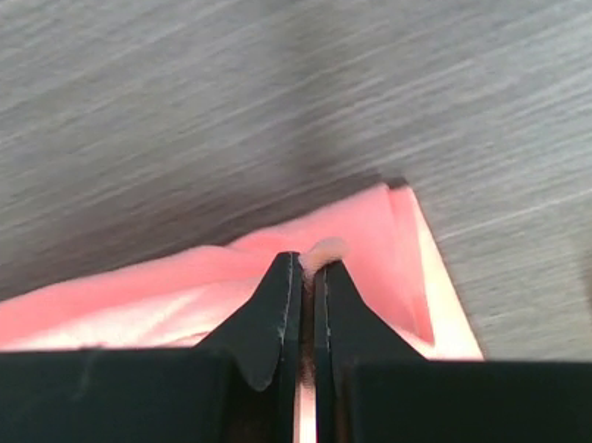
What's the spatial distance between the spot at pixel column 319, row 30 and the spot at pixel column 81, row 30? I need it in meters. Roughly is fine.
0.08 meters
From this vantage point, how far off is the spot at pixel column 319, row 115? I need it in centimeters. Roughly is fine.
18 centimeters
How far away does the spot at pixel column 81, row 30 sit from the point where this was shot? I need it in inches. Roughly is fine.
7 inches
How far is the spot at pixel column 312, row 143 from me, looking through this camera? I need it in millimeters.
189 millimeters
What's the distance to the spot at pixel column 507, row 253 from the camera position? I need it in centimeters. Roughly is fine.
19 centimeters
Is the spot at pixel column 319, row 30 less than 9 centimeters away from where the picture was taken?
No
